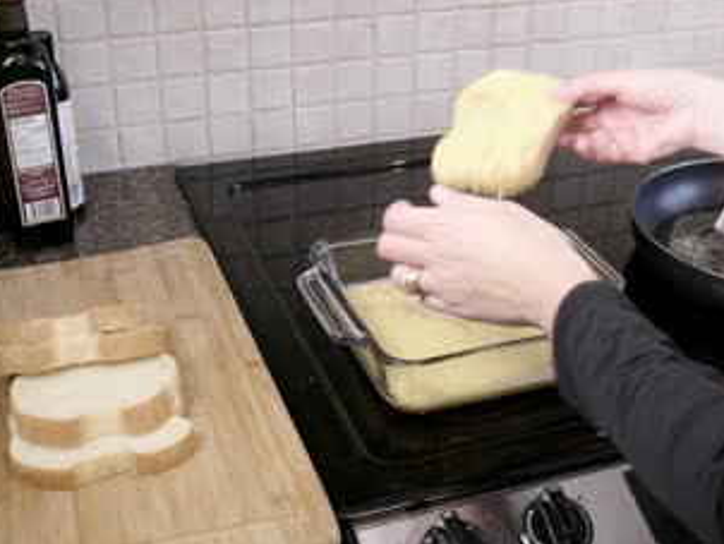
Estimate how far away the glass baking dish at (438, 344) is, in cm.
97.6
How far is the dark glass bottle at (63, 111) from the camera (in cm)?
120.6
